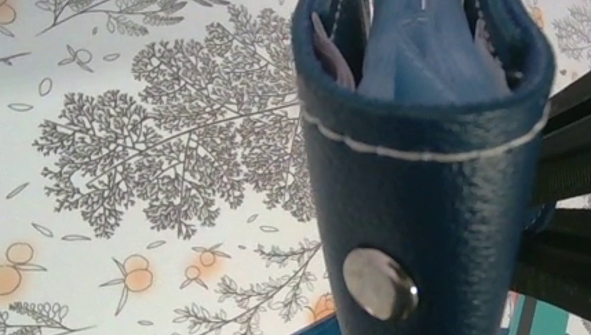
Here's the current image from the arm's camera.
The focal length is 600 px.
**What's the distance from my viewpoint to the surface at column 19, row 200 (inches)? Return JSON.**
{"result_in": 9.6}

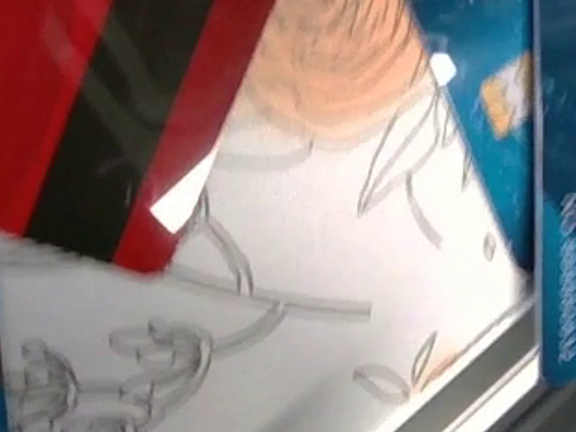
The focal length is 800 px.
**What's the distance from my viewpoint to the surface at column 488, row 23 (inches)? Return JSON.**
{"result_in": 4.4}

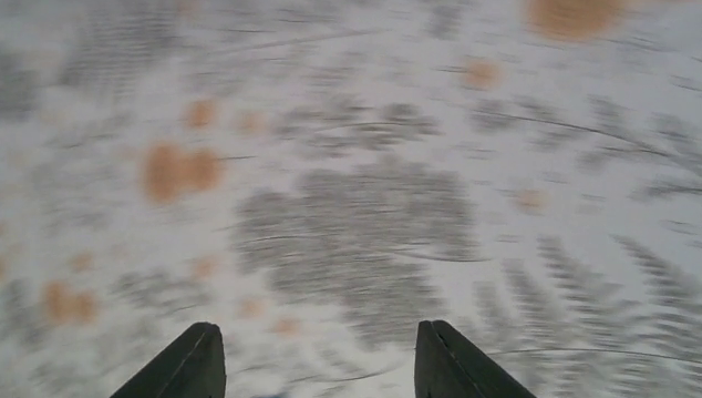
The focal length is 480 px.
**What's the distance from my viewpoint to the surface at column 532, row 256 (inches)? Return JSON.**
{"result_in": 9.1}

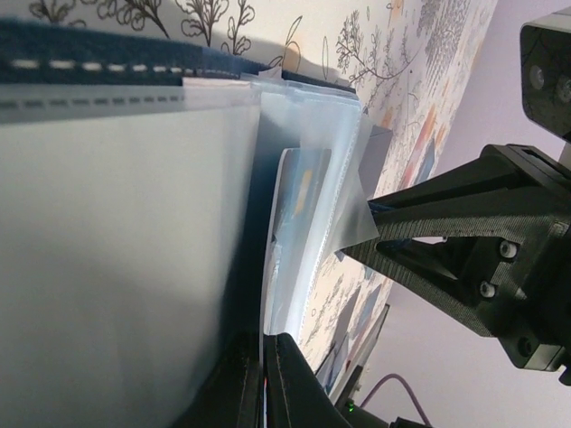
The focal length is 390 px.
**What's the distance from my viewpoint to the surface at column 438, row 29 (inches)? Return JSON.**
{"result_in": 9.8}

